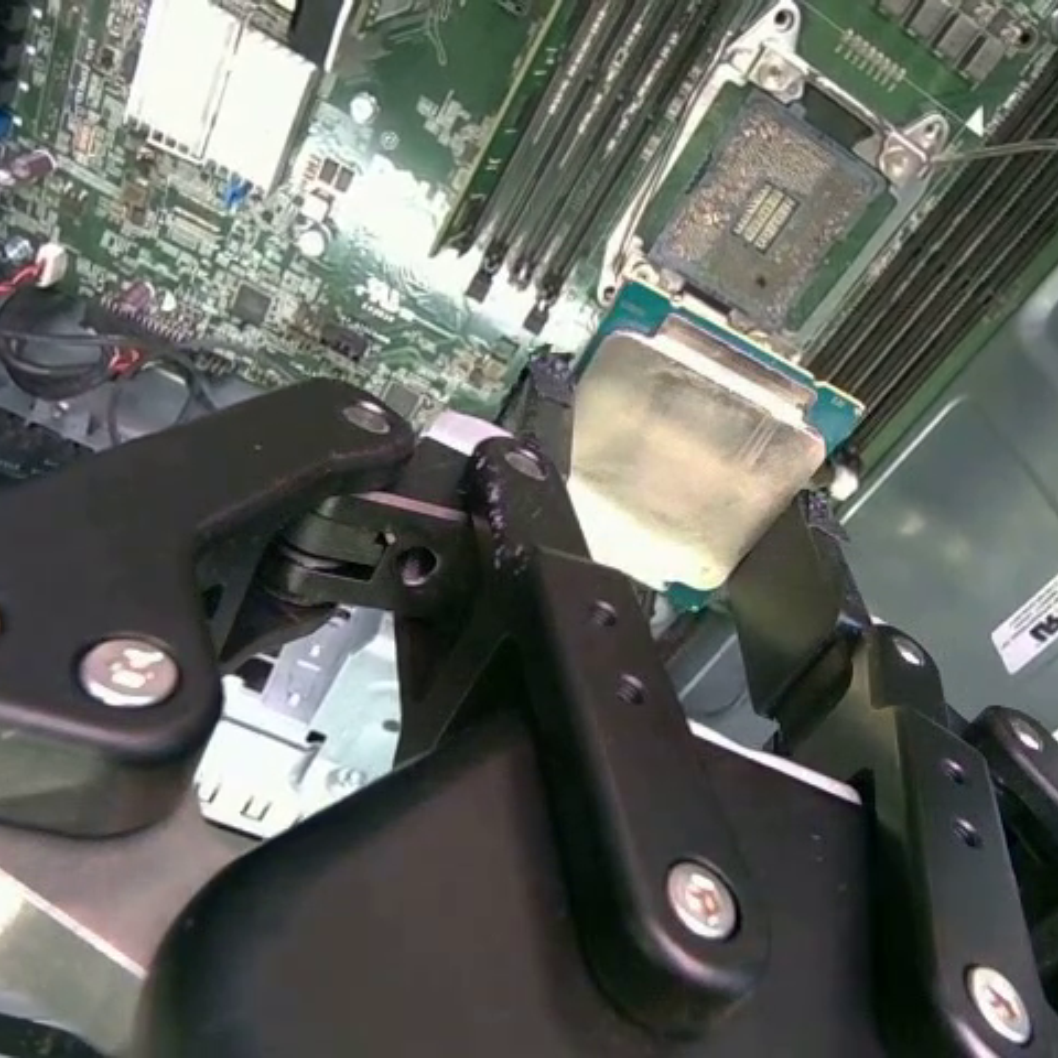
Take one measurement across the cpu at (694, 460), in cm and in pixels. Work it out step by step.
Physical span ≈ 4.1 cm
Edges: (576, 393), (781, 510)
Apparent span = √((781 - 576)² + (510 - 393)²) = 236 px
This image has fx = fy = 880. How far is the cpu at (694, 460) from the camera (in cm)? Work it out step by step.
Distance from the camera = focal length · physical span / apparent span = 880 · 4.1 / 236 = 15.3 cm
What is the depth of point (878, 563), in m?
0.304
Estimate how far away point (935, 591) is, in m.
0.269
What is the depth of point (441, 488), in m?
0.111
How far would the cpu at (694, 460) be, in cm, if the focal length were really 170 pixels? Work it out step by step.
Distance from the camera = focal length · physical span / apparent span = 170 · 4.1 / 236 = 3.0 cm
